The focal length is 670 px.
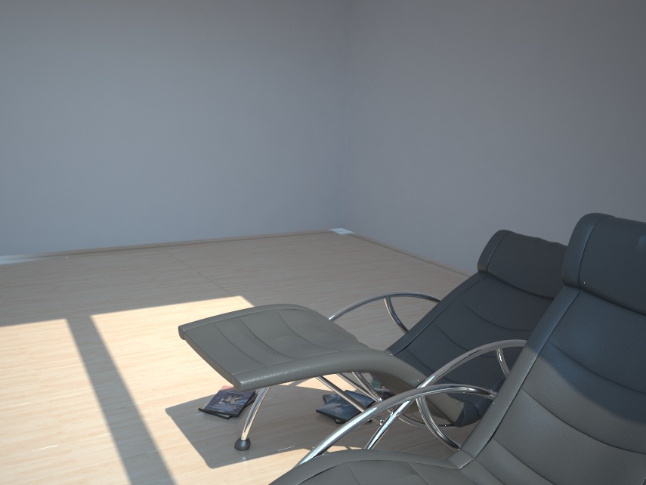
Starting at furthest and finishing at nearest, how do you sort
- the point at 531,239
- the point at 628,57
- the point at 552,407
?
the point at 628,57, the point at 531,239, the point at 552,407

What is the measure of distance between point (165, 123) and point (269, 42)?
1464mm

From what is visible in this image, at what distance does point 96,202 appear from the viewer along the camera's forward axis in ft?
21.6

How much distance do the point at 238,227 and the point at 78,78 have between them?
2.30m

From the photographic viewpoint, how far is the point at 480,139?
6.16 m

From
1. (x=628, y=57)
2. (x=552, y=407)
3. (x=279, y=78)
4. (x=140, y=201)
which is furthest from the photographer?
(x=279, y=78)

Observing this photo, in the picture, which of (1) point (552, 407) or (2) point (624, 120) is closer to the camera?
(1) point (552, 407)

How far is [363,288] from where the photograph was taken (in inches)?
231

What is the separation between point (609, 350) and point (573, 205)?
129 inches

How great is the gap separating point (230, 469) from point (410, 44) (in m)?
5.11

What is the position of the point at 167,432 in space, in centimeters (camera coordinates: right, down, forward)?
(-77, 93, 327)

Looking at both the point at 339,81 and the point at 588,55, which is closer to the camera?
the point at 588,55

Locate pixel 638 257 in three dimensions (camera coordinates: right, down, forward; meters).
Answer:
(1.08, 0.05, 2.33)

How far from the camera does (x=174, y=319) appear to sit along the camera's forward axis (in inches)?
192

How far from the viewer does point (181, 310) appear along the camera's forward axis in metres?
5.08

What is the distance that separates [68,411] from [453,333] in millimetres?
2018

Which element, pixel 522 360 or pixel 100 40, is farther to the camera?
pixel 100 40

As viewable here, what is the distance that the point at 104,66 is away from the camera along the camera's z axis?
637 centimetres

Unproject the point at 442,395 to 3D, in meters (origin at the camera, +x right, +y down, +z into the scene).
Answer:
(0.48, 0.62, 2.75)

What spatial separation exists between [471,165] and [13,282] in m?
4.19

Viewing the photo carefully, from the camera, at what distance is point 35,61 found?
6.04 metres

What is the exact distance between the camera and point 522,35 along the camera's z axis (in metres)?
5.67

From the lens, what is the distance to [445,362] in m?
3.27
